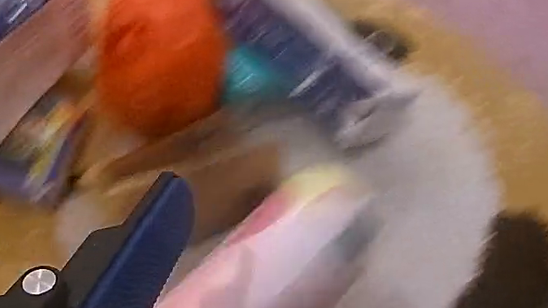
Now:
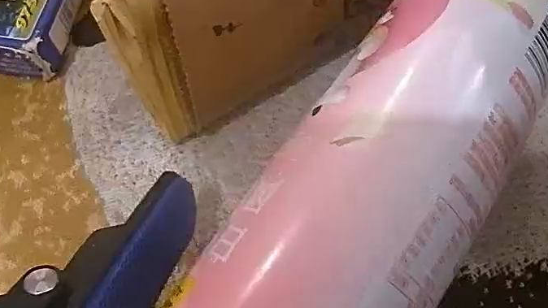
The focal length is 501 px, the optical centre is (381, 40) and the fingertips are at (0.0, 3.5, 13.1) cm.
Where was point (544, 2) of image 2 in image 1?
[343, 218]
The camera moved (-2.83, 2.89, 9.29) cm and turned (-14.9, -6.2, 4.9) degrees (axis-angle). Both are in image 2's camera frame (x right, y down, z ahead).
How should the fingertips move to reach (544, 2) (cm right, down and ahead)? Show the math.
Match in image 1: (343, 218)
Lens distortion: small
Corrected for the turn = (343, 218) rotated by (14.9, 6.2, -4.9) degrees = (407, 81)
Disparity in x = 407 - 544 = -137 px
Pixels from centre = 407 - 381 = 26 px
Depth = (focal length * move right - pixels from centre * move ahead) / disparity = (501 * (-2.83) - 26 * 9.29) / (-137) = (-1417.83 - 241.54) / (-137) = -1659.37 / (-137) = 12.1 cm
Right of the camera ~ 4.1 cm
Down from the camera ~ -1.0 cm
From the fingertips = (right, down, depth) - fingertips = (4.1, -1.0, 12.1) - (0.0, 3.5, 13.1) = (4.1, -4.5, -1.0) cm
Between the fingers? no
